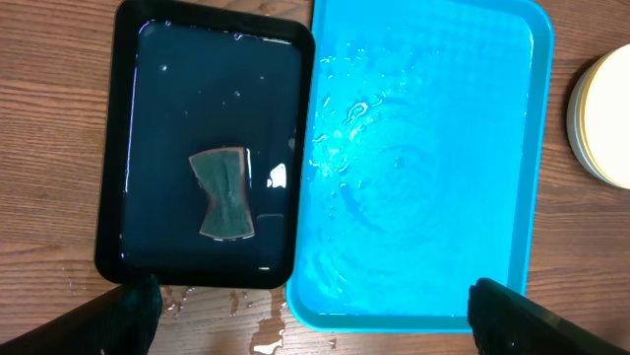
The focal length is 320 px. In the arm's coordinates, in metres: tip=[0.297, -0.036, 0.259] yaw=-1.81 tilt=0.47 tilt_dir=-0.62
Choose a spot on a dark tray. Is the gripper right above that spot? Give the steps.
Dark tray: at (149, 99)
Spot straight below the gripper: (272, 204)
Gap right in the picture ≈ -0.125 m
Gap up in the picture ≈ 0.109 m
Picture right, in the arm's axes = (cos(yaw), sin(yaw)) = (cos(-1.81), sin(-1.81)) = (-0.237, -0.972)
Picture up, in the arm's axes = (-sin(yaw), cos(yaw)) = (0.972, -0.237)
Move = gap right * picture right + gap up * picture up = -0.125 * (-0.237, -0.972) + 0.109 * (0.972, -0.237) = (0.136, 0.096) m
Target = tip + move = (0.297, -0.036) + (0.136, 0.096) = (0.433, 0.060) m
Length of the move = sqrt(0.136^2 + 0.096^2) = 0.166 m
Lined up (within 0.02 m)? 0.166 >= 0.02, so no
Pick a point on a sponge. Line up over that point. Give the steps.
Sponge: at (223, 192)
Spot straight below the gripper: (272, 204)
Gap right in the picture ≈ -0.049 m
Gap up in the picture ≈ 0.014 m
Picture right, in the arm's axes = (cos(yaw), sin(yaw)) = (cos(-1.81), sin(-1.81)) = (-0.237, -0.972)
Picture up, in the arm's axes = (-sin(yaw), cos(yaw)) = (0.972, -0.237)
Move = gap right * picture right + gap up * picture up = -0.049 * (-0.237, -0.972) + 0.014 * (0.972, -0.237) = (0.025, 0.044) m
Target = tip + move = (0.297, -0.036) + (0.025, 0.044) = (0.322, 0.008) m
Length of the move = sqrt(0.025^2 + 0.044^2) = 0.051 m
Lined up already (within 0.02 m)? 0.051 >= 0.02, so no
